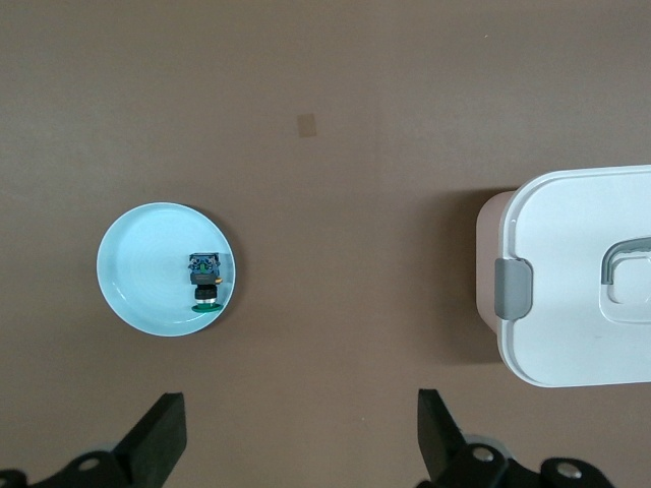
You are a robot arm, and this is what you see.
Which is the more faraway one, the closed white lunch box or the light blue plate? the light blue plate
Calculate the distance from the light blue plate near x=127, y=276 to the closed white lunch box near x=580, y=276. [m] 0.556 metres
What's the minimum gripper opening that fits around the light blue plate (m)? 0.185 metres
